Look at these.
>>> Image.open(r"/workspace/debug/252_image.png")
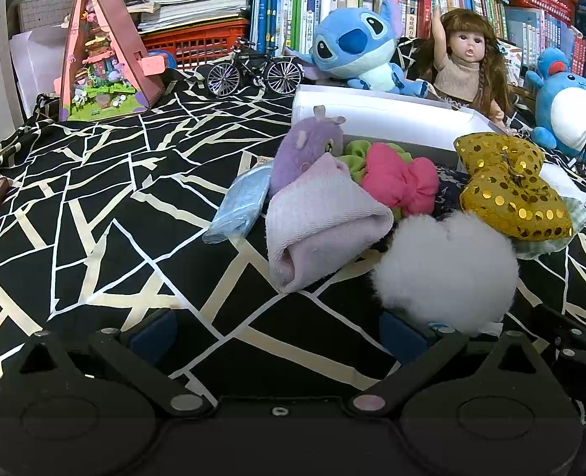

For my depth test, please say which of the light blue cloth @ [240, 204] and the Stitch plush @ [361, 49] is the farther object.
the Stitch plush

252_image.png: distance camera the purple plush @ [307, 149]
about 0.195 metres

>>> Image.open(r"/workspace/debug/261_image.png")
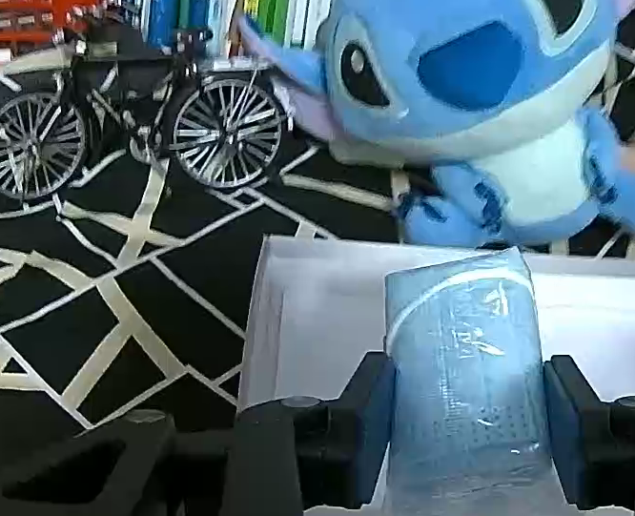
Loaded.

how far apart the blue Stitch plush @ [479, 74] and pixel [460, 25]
about 0.024 metres

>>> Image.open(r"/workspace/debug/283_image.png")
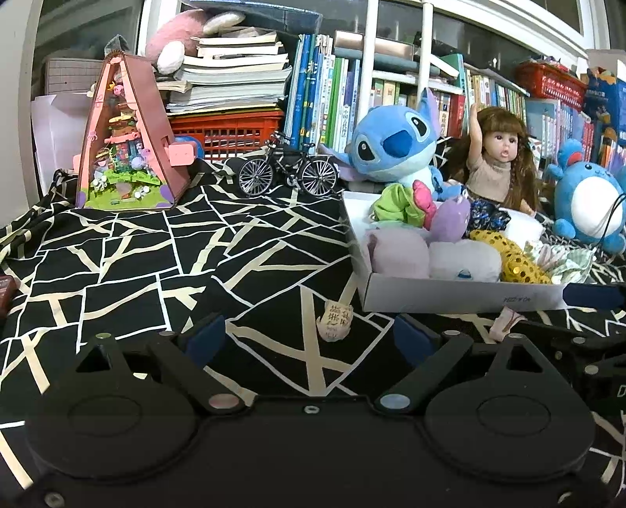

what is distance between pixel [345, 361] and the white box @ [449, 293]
about 0.103 metres

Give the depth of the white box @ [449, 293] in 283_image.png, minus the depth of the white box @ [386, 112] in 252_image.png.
-0.214 metres

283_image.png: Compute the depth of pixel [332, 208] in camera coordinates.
about 0.445 metres

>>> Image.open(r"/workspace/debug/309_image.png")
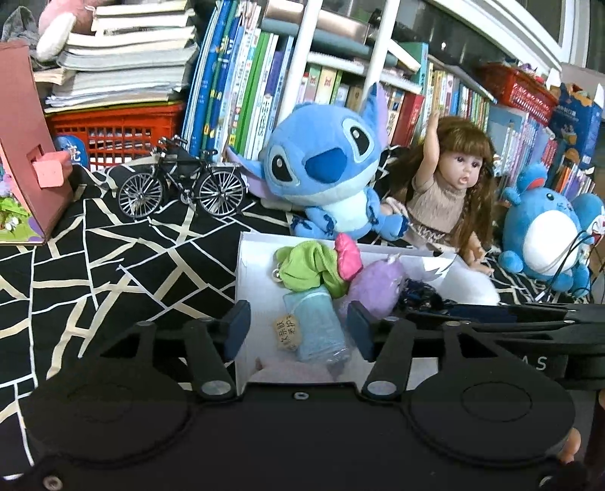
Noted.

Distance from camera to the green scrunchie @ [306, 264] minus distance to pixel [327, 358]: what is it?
about 0.059 metres

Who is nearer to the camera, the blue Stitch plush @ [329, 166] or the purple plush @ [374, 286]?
the purple plush

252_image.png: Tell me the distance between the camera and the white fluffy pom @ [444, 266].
about 0.144 metres

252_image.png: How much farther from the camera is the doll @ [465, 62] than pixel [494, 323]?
about 0.297 metres

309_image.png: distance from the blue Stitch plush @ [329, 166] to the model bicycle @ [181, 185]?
about 0.195 metres

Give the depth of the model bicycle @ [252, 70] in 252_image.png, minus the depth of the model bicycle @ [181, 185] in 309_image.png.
0.160 metres

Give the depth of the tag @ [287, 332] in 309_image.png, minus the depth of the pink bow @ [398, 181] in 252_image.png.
0.036 metres

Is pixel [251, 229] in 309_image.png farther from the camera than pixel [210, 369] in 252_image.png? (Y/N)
Y

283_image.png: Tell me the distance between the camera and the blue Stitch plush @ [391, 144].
about 0.409 metres

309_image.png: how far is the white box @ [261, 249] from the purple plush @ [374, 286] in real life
about 0.134 metres

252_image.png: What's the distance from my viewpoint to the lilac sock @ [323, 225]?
about 0.151 metres

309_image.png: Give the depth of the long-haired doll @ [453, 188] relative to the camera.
about 0.378 metres

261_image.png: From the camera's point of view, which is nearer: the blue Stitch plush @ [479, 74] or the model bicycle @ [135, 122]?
the blue Stitch plush

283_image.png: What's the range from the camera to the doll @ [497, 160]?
about 0.439 metres

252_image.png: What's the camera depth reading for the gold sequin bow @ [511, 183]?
about 0.161 metres

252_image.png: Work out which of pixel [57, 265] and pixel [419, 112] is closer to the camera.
pixel [57, 265]

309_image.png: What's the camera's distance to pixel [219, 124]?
about 0.357 metres

